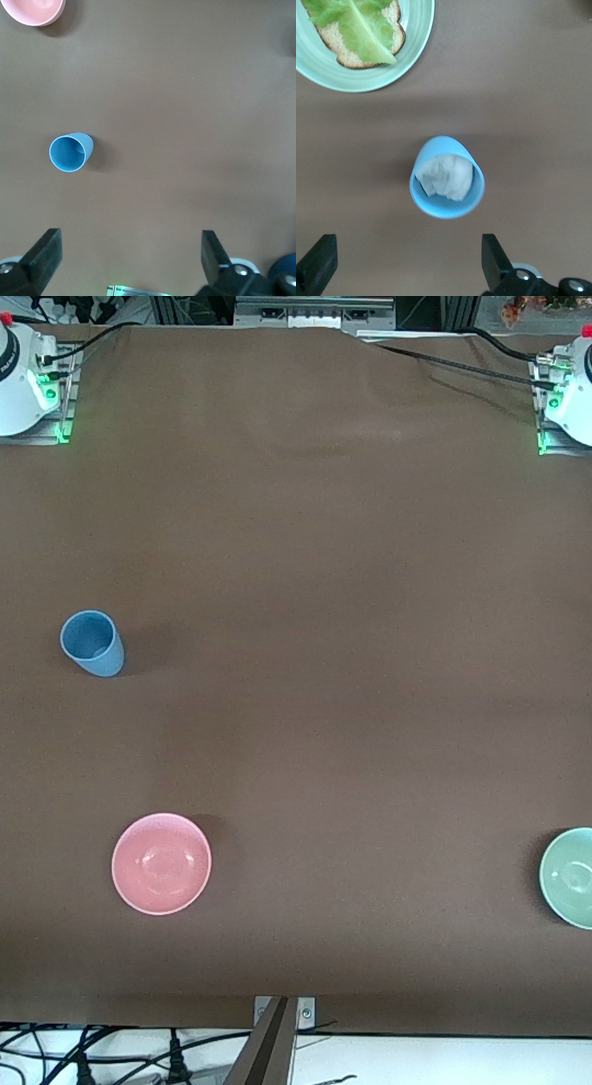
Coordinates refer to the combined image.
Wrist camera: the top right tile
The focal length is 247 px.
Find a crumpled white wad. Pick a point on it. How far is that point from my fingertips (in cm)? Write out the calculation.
Where the fingertips would meet: pixel (410, 239), depth ≈ 16.4 cm
Crumpled white wad: pixel (444, 177), depth ≈ 29.6 cm
Ahead = object depth - fingertip depth = 29.6 - 16.4 = 13.2 cm
Right of the fingertips ≈ 3.3 cm
Down from the fingertips ≈ -2.5 cm
Distance = √(ahead² + right² + down²) = √(13.2² + 3.3² + (-2.5)²) = 13.8 cm
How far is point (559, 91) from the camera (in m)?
0.33
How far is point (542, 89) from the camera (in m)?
0.33
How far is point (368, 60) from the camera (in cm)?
27.4
